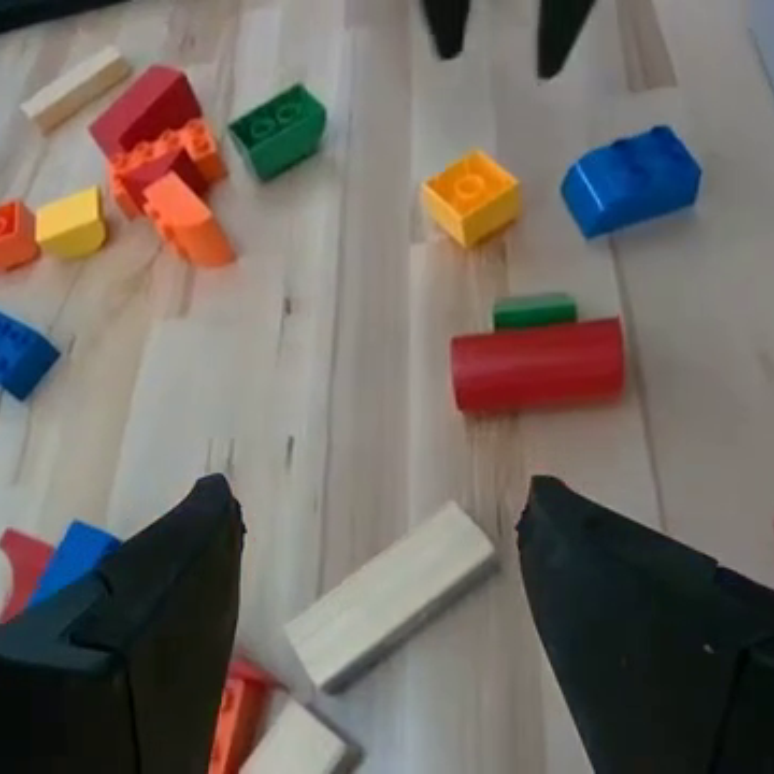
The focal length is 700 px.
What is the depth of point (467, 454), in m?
0.271
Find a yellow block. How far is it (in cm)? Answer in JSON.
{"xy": [471, 196], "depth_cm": 31.1}
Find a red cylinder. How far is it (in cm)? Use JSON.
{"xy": [534, 366], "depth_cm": 25.5}
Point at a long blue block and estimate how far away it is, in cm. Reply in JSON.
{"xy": [631, 183], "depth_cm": 29.1}
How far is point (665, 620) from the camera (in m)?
0.068
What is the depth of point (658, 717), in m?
0.070
